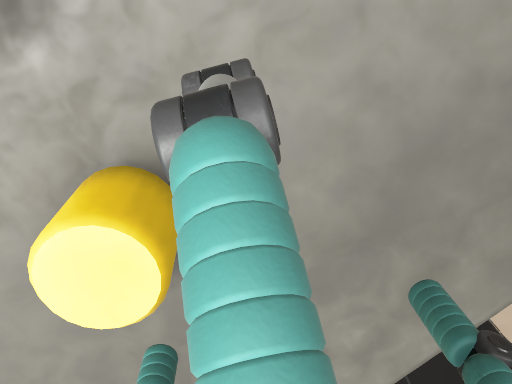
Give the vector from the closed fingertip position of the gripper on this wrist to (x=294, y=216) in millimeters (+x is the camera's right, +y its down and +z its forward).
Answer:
(26, -8, 179)

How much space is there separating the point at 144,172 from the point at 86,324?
0.12 metres

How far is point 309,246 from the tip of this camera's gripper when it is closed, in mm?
198

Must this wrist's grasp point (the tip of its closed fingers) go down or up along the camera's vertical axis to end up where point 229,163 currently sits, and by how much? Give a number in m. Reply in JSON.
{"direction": "up", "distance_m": 0.033}

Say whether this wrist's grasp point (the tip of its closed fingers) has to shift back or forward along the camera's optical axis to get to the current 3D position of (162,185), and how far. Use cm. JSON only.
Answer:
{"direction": "forward", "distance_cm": 14.9}

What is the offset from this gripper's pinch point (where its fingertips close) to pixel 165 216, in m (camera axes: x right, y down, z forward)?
(-0.073, -0.011, 0.119)

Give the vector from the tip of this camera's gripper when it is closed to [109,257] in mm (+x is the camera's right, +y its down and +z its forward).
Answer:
(-99, 12, 79)

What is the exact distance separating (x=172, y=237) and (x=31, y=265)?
0.09 metres

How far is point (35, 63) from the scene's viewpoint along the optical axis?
288mm

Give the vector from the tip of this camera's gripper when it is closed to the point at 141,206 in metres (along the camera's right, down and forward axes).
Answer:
(-0.085, -0.019, 0.101)

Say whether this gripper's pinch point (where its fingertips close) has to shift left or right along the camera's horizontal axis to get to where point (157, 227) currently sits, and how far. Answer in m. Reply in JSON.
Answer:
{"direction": "left", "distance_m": 0.073}

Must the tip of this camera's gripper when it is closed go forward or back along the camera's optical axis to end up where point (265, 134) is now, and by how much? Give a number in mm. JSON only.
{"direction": "back", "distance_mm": 114}

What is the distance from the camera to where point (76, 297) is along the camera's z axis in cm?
26.3

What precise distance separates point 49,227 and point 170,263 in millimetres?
77

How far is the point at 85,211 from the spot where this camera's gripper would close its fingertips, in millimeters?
137

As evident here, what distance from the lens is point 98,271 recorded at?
256 millimetres

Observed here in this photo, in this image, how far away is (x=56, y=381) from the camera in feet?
1.34

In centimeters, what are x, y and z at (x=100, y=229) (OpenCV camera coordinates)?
(-9.4, 2.3, 24.4)

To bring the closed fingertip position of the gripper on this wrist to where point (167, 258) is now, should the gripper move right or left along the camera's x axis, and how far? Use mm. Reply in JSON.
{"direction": "left", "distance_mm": 66}

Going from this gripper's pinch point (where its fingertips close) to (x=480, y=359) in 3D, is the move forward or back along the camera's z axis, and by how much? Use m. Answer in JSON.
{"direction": "back", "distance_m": 0.033}
